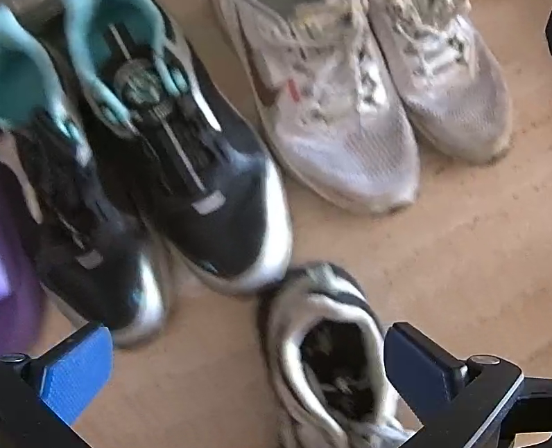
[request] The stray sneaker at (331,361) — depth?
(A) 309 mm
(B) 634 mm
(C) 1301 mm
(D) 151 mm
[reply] (A) 309 mm
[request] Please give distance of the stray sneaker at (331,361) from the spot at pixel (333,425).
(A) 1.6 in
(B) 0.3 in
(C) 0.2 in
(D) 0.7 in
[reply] (A) 1.6 in
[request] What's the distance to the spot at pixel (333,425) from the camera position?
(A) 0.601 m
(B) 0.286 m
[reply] (B) 0.286 m
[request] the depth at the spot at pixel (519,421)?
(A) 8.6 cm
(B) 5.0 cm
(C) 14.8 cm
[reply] (A) 8.6 cm
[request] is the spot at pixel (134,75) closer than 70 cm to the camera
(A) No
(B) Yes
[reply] (B) Yes
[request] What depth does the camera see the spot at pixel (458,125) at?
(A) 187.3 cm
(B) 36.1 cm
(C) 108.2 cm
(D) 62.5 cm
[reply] (B) 36.1 cm
